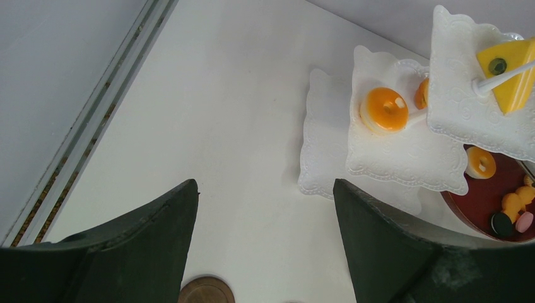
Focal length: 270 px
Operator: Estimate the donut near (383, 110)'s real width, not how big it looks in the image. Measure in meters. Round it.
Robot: 0.07 m
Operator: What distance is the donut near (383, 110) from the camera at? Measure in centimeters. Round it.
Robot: 37 cm
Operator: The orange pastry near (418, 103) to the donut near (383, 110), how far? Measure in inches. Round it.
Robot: 3 in
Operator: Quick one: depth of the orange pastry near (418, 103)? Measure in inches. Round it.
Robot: 16 in
